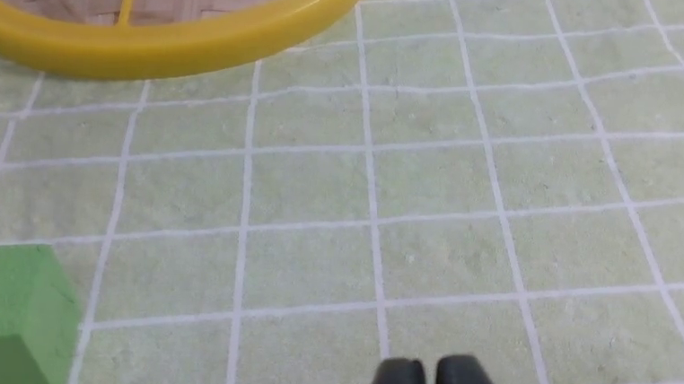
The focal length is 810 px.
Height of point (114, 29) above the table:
1.7 cm
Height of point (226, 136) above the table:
0.0 cm
